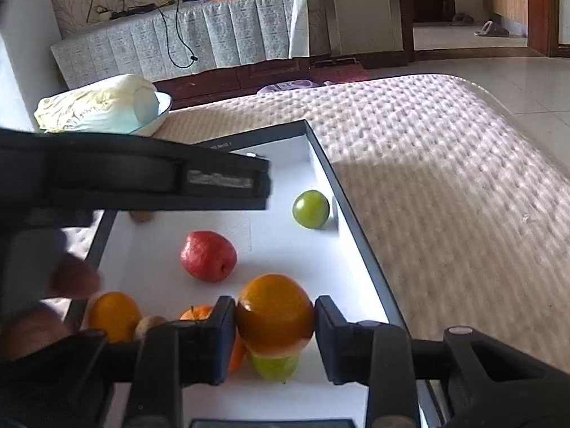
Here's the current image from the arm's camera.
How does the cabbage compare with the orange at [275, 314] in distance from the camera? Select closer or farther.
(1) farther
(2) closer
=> (1) farther
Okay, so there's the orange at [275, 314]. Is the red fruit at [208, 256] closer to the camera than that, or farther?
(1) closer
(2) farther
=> (2) farther
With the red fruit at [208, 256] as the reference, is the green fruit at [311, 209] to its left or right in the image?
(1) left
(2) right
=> (2) right
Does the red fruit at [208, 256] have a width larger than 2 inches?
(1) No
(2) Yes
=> (1) No
